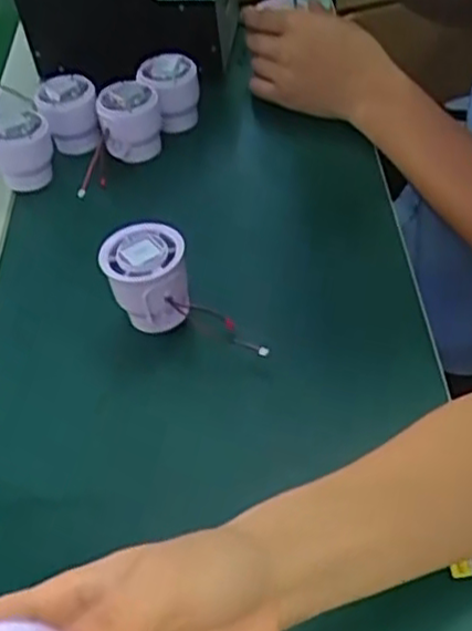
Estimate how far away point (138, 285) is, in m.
0.47
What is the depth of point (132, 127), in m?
0.60
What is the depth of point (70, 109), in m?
0.61
